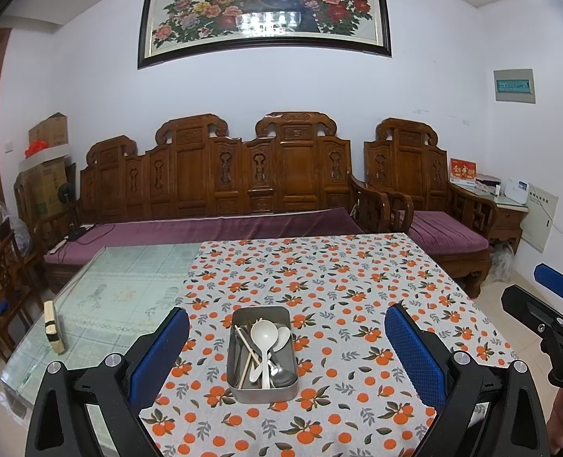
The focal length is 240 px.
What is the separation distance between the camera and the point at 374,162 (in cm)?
153.4

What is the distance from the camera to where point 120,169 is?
1495 millimetres

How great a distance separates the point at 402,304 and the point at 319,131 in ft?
4.187

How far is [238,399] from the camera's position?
1.111 ft

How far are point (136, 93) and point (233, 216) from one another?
3.992 ft

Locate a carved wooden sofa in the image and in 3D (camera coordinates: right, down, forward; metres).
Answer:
(216, 184), at (-0.421, -0.291, 1.534)

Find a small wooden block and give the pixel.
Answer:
(54,326)

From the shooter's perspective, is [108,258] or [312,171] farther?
[312,171]

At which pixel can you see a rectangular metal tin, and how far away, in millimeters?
(264,393), 328 millimeters

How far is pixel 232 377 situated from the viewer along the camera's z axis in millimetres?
380

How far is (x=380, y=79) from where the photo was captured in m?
1.373

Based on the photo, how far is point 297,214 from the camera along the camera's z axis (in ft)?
4.869

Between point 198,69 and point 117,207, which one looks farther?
point 117,207

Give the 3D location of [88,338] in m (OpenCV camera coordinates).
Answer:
(-0.513, 0.282, 0.440)

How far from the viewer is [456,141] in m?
1.475

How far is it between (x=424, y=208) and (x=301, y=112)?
1.100 meters

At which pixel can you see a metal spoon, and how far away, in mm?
(280,374), 393 mm

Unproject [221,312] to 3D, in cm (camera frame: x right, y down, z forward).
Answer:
(-15.1, 20.9, 56.9)

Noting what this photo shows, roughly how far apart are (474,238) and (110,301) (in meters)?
1.710

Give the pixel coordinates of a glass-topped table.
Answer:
[129,279]

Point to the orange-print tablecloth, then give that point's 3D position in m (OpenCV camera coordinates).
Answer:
(327, 287), at (0.129, 0.163, 0.656)

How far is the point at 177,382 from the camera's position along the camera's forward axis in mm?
371
